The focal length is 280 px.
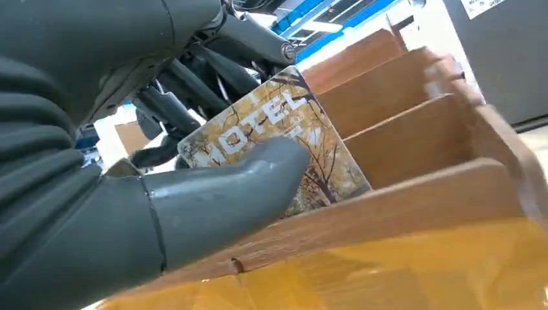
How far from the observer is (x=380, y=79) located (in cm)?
17.8

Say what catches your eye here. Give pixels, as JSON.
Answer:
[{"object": "card", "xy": [313, 143]}]

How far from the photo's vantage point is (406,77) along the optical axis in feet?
0.56
